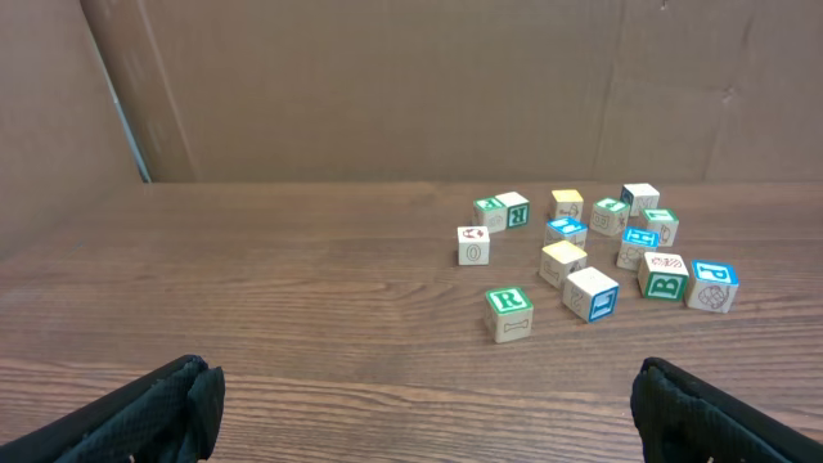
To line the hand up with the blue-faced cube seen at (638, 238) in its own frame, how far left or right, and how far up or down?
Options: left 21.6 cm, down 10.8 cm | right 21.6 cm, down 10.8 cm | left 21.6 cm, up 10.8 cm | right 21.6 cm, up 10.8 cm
right 21.6 cm, down 10.8 cm

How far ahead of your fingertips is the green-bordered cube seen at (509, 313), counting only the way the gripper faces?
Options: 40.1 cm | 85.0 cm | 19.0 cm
19.0 cm

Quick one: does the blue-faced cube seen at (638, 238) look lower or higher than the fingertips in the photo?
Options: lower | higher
higher

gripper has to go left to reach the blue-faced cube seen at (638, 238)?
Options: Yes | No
No

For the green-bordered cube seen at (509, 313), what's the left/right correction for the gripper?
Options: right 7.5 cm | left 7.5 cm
right 7.5 cm

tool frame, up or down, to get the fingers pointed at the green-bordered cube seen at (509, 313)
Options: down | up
down

